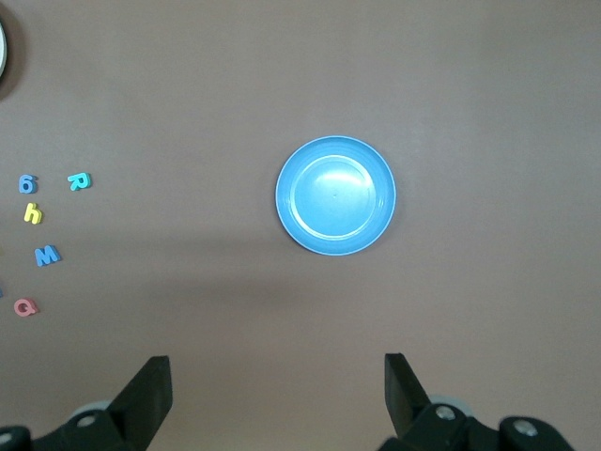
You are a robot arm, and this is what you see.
Operator: Does a 30 cm opening suffice to grasp the blue plate located at (334, 188) across its width? (Y/N)
Robot: Y
